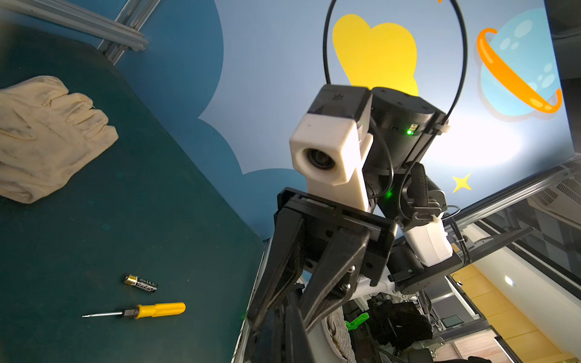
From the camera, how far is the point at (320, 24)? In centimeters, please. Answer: 50cm
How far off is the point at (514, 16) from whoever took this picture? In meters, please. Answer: 0.47m
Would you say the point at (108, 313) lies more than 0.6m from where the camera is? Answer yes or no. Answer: no
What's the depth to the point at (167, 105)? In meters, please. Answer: 0.58m
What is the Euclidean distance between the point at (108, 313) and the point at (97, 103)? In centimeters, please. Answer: 40cm
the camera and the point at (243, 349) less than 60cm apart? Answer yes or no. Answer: yes
